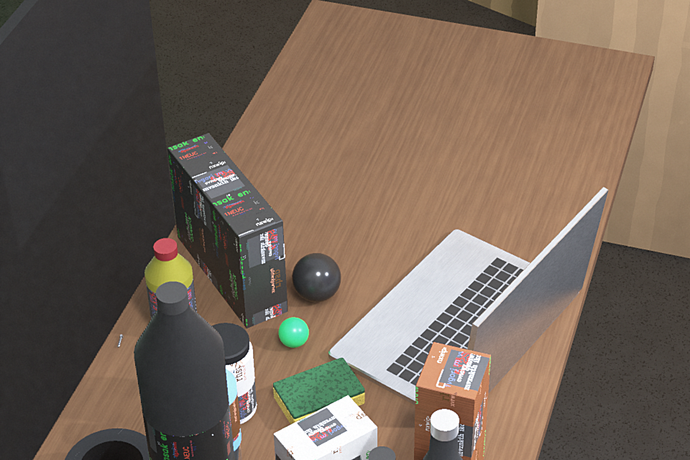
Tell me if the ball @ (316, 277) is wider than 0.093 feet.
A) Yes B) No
A) Yes

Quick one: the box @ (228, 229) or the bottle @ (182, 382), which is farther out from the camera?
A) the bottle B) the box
B) the box

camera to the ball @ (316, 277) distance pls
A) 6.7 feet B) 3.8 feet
A) 6.7 feet

